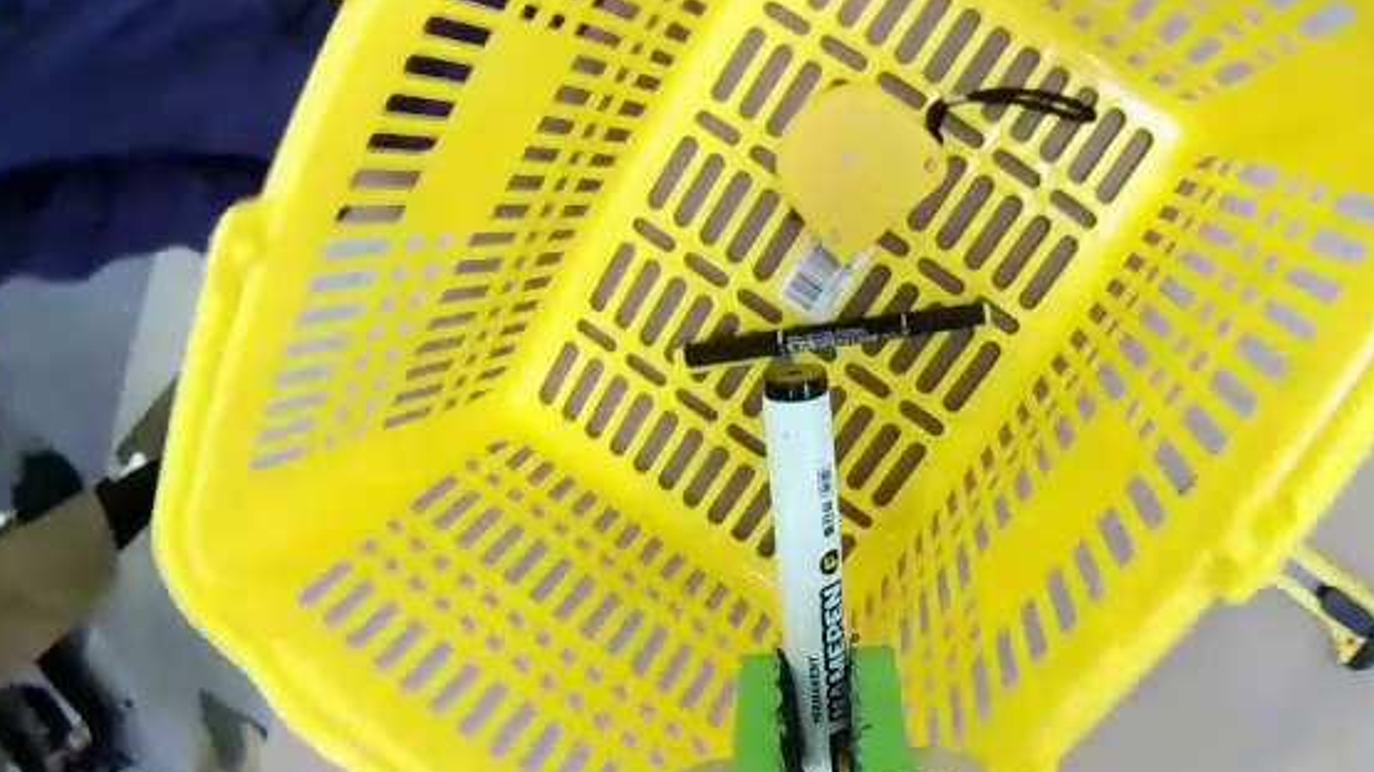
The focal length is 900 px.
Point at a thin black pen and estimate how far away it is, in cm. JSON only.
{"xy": [840, 332], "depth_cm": 36.3}
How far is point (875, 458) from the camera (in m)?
0.385
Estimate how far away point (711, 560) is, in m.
0.410
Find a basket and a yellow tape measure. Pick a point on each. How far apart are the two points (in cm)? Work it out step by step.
Basket: pixel (1258, 332), depth ~ 20.7 cm
Yellow tape measure: pixel (860, 159), depth ~ 32.8 cm
Offset in the image plane ~ 12.0 cm
Depth offset = 32.8 - 20.7 = 12.1 cm
Straight-line distance = sqrt(offset in the image plane**2 + depth offset**2) = sqrt(12.0**2 + 12.1**2) = 17.0 cm
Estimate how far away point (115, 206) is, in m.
0.410
